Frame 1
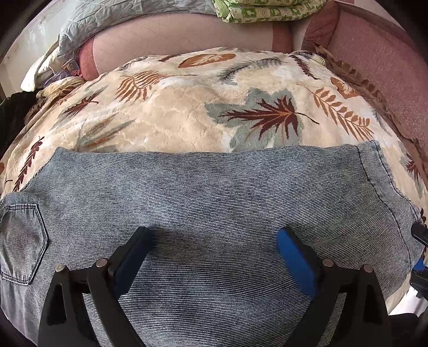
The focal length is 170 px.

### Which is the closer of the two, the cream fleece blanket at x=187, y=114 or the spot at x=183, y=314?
The spot at x=183, y=314

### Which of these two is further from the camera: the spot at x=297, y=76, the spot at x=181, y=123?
The spot at x=297, y=76

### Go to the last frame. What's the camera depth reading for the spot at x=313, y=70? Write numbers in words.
Thirty-two centimetres

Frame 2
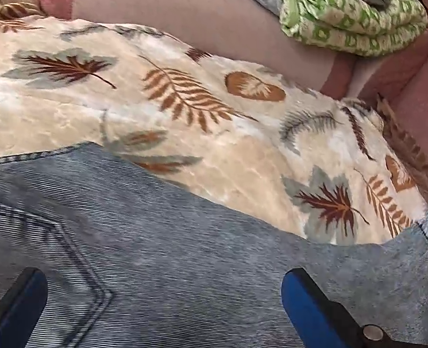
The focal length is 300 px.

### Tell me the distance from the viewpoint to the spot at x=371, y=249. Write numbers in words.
Thirty centimetres

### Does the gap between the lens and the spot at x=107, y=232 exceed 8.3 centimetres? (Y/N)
Y

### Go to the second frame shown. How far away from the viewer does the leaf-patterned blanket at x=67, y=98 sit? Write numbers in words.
Twenty-nine centimetres

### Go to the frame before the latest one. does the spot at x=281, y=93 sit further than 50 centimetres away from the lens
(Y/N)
N

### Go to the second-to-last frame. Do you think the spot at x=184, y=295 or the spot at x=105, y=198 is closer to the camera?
The spot at x=184, y=295

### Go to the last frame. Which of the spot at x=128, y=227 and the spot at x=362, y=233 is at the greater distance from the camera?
The spot at x=362, y=233

